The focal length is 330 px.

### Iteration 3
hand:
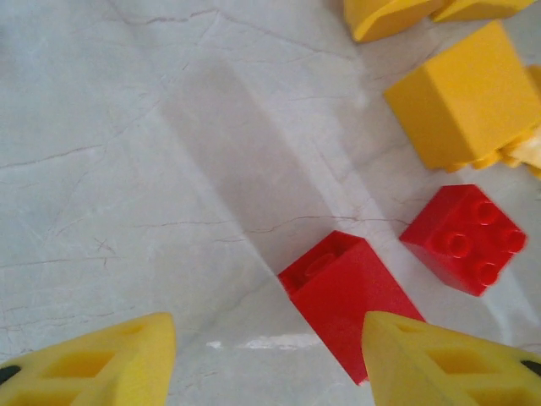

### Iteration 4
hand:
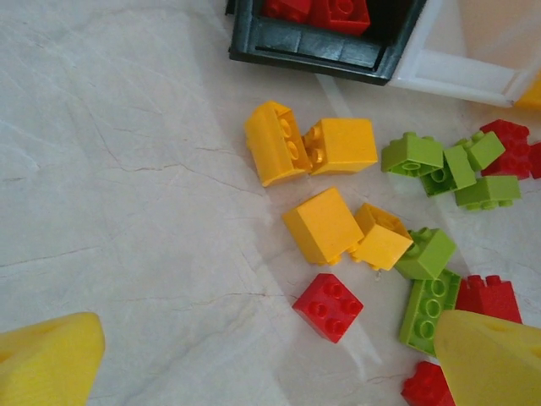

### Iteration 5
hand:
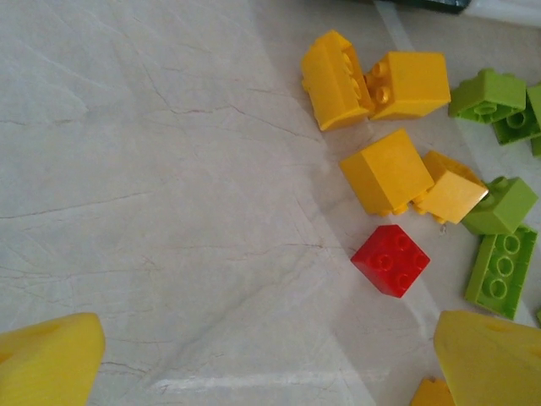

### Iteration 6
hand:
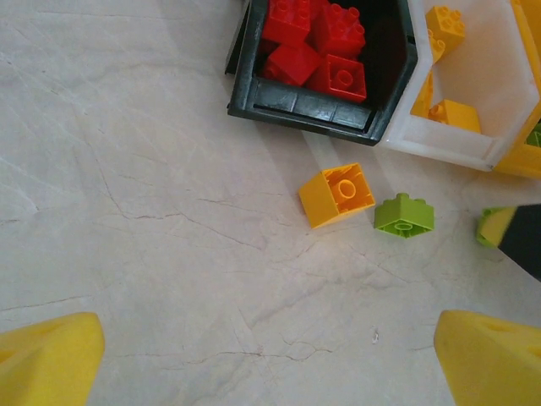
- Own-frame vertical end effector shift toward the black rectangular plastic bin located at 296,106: Up
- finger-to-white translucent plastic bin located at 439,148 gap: 24.1cm
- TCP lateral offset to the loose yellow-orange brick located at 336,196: Right: 4.7cm
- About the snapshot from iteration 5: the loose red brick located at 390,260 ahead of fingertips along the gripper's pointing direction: 8.9cm
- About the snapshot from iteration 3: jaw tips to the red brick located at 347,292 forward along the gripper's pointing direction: 1.7cm
